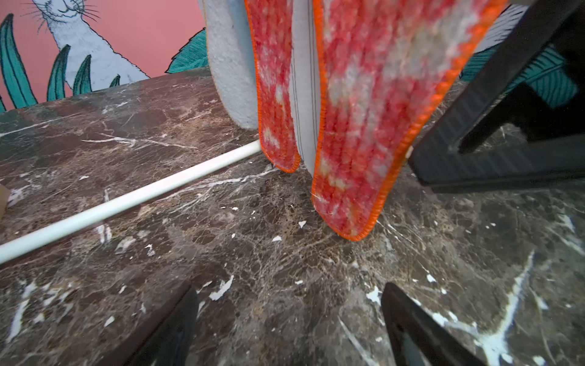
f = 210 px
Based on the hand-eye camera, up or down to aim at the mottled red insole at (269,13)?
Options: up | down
up
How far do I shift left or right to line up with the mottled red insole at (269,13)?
1.2 centimeters left.
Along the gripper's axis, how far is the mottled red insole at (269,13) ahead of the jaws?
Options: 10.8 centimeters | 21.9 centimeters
10.8 centimeters
